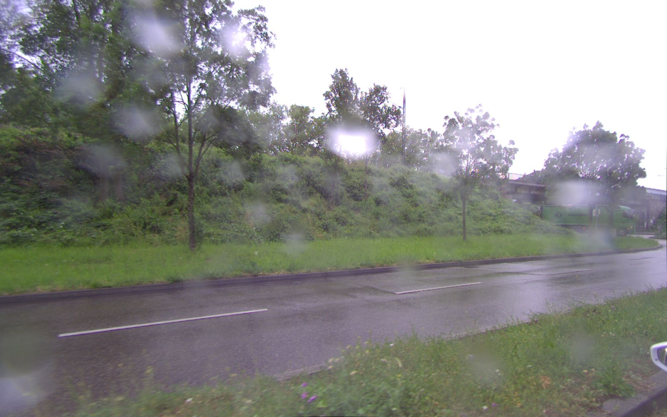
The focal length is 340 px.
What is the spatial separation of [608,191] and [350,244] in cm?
2197

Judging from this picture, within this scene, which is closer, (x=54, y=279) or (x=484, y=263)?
(x=54, y=279)

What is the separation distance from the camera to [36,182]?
1538 cm

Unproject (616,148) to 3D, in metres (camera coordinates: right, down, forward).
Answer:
(20.49, -4.36, 24.97)

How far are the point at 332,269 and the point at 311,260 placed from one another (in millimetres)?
722

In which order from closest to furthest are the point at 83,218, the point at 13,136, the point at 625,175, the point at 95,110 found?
1. the point at 95,110
2. the point at 83,218
3. the point at 13,136
4. the point at 625,175

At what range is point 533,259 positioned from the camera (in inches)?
655

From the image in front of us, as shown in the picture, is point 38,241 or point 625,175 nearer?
point 38,241

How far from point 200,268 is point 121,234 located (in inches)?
262

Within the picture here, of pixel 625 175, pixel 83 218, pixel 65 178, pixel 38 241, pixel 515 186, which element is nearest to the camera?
pixel 38 241

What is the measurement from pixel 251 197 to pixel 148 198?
17.7 feet

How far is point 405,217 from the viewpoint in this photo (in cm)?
2332

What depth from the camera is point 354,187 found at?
1006 inches

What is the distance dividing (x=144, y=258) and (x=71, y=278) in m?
3.08

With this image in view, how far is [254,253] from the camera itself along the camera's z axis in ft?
38.2

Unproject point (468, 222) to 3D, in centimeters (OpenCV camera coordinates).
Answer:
(963, 83, 2488)

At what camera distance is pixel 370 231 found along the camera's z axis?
62.4 ft

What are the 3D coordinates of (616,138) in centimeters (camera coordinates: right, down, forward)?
(2053, -507, 2505)

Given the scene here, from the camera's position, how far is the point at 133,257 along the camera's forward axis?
423 inches

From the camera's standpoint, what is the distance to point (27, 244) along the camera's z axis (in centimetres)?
1178

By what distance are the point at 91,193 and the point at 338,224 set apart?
12217 millimetres

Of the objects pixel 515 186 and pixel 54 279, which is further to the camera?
pixel 515 186

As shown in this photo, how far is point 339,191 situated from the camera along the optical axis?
23457 mm
